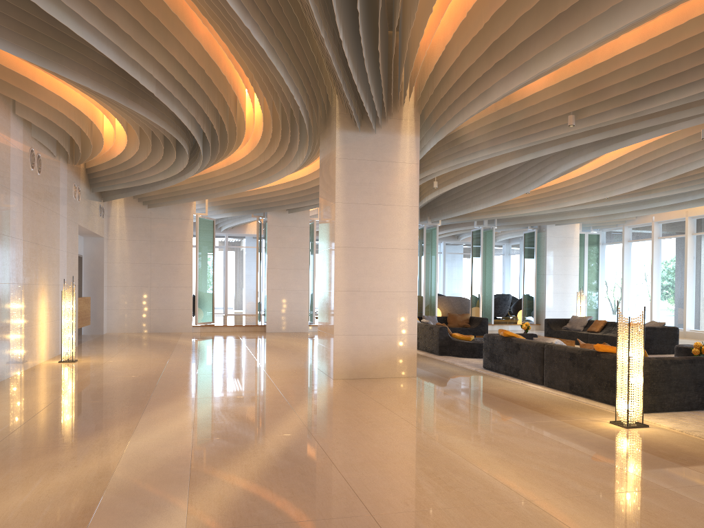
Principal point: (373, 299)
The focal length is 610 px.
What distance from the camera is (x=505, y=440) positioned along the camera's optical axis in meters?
5.20

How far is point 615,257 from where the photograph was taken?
20980 mm

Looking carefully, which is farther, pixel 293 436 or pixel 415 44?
pixel 415 44

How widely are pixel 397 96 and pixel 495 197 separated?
698 centimetres

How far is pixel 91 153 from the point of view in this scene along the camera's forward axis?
12.7 m

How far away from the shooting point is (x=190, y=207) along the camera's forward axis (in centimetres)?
1751

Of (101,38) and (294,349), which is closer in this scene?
(101,38)

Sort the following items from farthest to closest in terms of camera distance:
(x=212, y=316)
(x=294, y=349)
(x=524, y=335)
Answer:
(x=212, y=316), (x=294, y=349), (x=524, y=335)

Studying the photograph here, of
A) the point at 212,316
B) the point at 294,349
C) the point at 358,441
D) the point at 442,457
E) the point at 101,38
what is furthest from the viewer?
the point at 212,316

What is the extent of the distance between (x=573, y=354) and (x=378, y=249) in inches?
120

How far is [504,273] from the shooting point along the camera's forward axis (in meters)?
28.2

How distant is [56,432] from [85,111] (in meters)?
6.02

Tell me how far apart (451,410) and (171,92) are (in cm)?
491

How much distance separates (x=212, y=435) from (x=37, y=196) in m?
6.68

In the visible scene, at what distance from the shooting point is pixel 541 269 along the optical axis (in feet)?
67.5

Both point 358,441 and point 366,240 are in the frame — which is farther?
point 366,240

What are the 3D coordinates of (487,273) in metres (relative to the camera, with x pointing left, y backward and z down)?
(-3.84, -20.44, -0.87)

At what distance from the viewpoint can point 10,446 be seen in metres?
4.81

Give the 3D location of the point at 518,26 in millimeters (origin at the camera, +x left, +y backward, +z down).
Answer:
(-1412, -5912, -2645)

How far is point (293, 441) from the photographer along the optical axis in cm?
507

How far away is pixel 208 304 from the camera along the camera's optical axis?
1830 cm

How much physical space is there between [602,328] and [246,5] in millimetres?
12068

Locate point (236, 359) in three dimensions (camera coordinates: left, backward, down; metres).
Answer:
(2.43, -10.87, 1.08)
